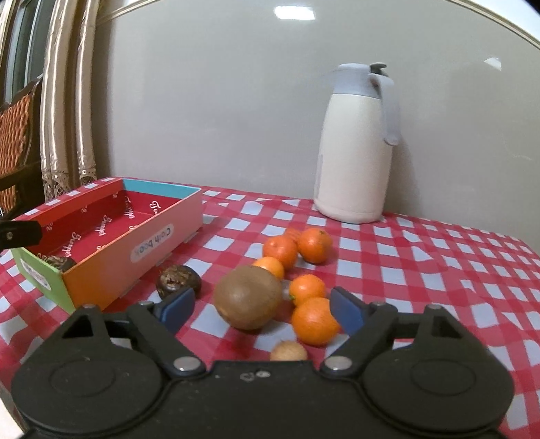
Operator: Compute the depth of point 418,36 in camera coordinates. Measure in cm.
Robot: About 36.1 centimetres
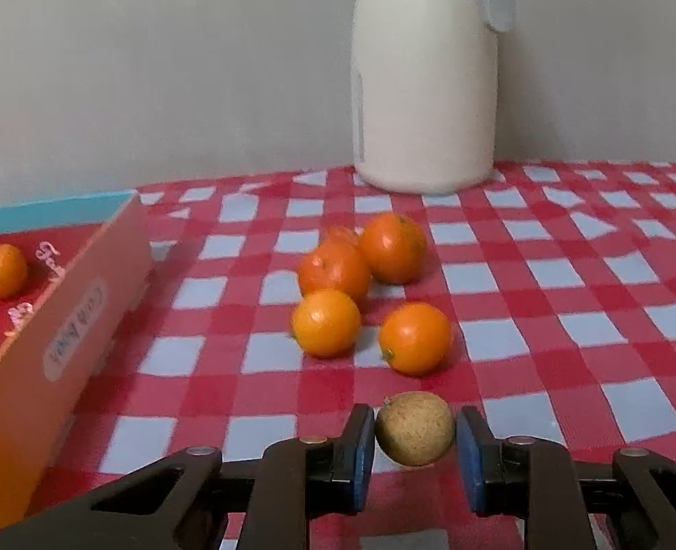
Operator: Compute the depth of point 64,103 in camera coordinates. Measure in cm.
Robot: About 51.6 centimetres
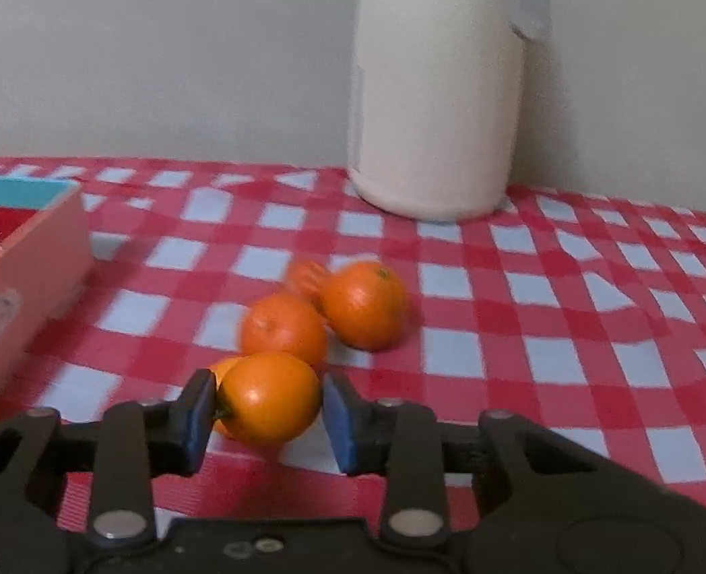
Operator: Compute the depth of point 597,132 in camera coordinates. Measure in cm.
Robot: About 43.8 centimetres
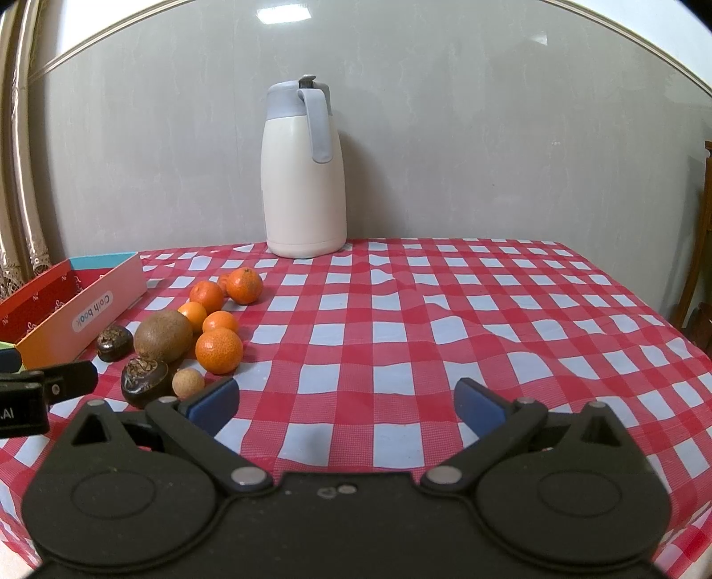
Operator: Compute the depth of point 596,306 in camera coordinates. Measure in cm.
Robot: About 31.7 centimetres
